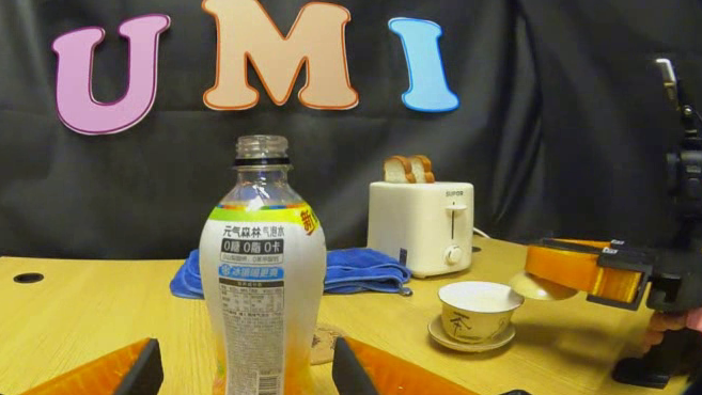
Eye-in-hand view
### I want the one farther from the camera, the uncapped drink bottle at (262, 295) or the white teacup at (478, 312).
The white teacup

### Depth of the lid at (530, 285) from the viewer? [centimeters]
30.2 cm

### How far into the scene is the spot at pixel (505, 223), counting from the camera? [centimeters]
101.1 cm

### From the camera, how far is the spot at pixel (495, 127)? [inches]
39.8 in

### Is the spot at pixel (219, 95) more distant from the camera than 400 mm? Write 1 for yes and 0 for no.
1

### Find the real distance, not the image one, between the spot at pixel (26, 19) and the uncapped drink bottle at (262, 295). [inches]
40.3 in

